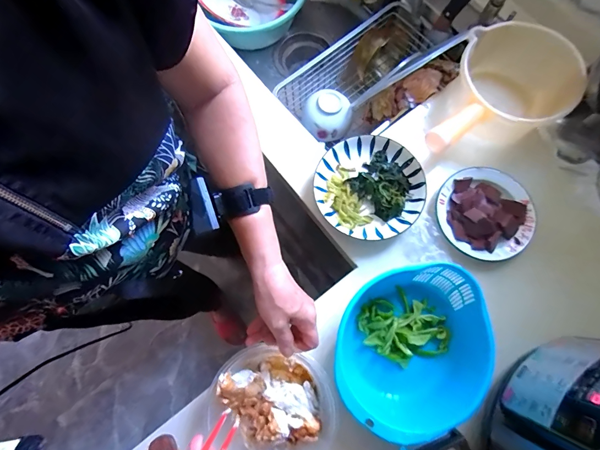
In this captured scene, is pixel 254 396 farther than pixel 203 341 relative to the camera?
No

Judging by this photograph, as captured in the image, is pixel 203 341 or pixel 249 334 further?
pixel 203 341

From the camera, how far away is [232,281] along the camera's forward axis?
4.529 feet

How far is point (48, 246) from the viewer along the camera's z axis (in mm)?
235

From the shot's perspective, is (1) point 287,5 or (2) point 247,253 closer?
(2) point 247,253

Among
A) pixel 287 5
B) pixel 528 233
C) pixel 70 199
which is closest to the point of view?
pixel 70 199

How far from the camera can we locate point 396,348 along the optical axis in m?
0.485

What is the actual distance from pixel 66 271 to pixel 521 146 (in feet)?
2.320

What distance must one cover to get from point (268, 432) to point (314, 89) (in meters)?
0.687

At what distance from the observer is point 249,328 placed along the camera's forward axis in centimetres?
45.0

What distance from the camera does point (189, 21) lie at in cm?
27.7

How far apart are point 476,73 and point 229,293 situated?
1137mm

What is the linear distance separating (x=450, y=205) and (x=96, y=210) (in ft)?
1.656

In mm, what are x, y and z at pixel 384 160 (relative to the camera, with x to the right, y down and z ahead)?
(147, -113, 569)

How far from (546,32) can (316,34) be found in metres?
0.573

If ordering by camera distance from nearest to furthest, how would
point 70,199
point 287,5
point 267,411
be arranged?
point 70,199 < point 267,411 < point 287,5

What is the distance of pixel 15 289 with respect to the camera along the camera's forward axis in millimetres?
241

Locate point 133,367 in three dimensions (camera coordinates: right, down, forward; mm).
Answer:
(-627, 535, 1230)

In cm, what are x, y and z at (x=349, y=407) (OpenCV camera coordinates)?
(6.2, 23.0, 41.1)

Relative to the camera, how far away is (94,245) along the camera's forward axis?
265 mm

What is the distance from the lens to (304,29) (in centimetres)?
92.6

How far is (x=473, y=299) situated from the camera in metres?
0.460

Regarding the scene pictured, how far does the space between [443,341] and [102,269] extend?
467 millimetres
